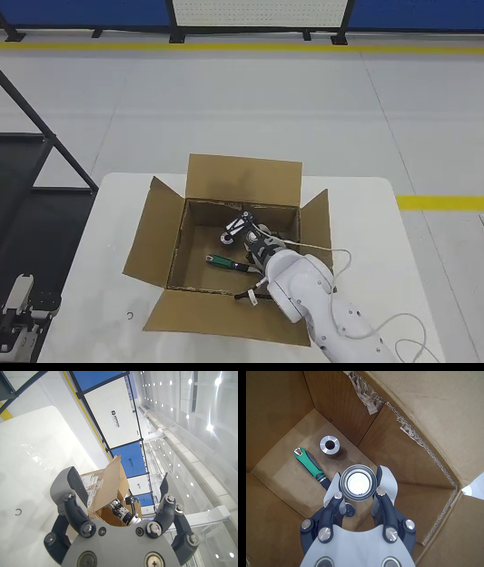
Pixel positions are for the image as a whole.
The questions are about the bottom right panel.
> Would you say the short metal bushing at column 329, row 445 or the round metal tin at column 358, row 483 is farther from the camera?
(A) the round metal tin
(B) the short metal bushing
(B)
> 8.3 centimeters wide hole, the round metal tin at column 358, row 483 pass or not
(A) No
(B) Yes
(B)
